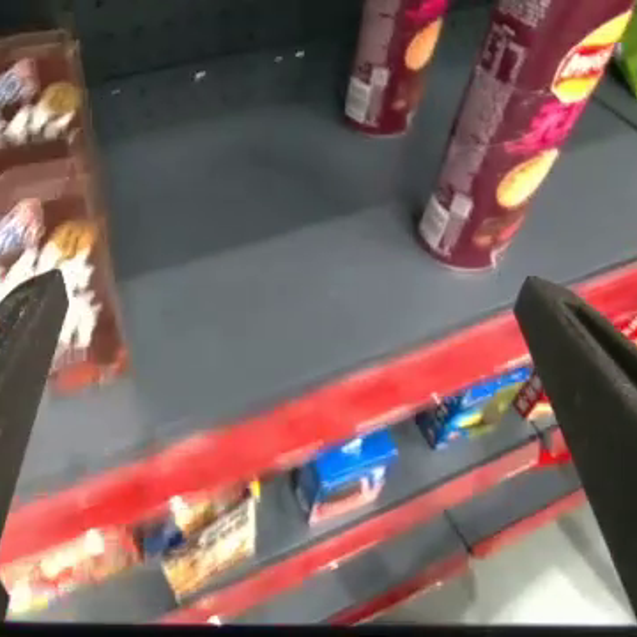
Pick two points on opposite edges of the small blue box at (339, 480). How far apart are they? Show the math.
Real size ~ 13.0 cm
Edge pixels: (297, 499), (398, 455)
Apparent size = sqrt((398 - 297)**2 + (499 - 455)**2) = 110 px
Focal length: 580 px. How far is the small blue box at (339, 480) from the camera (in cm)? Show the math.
Depth = focal length * real size / apparent size = 580 * 13.0 / 110 = 68.5 cm
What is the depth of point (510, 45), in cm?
29.7
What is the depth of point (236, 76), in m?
0.504
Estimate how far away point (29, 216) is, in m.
0.241
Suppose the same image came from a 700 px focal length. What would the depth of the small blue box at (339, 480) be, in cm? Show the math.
Depth = focal length * real size / apparent size = 700 * 13.0 / 110 = 82.7 cm
